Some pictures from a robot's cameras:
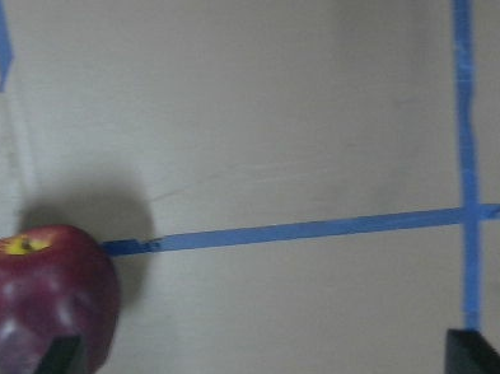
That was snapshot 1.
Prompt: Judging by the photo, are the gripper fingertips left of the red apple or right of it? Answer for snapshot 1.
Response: right

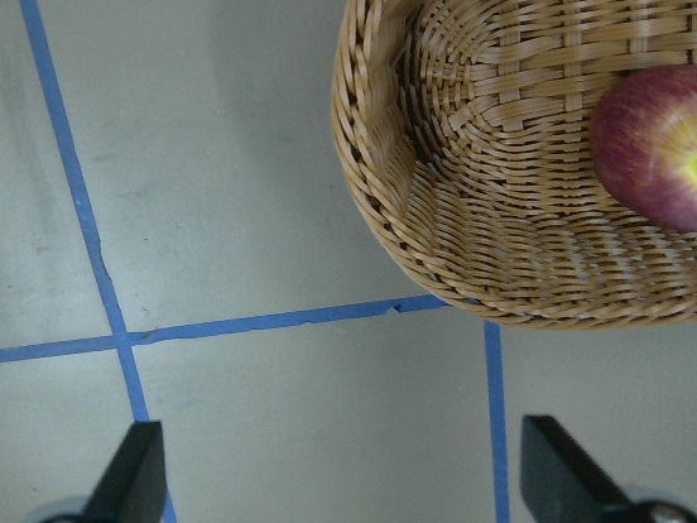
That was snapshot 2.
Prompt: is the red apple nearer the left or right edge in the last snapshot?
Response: right

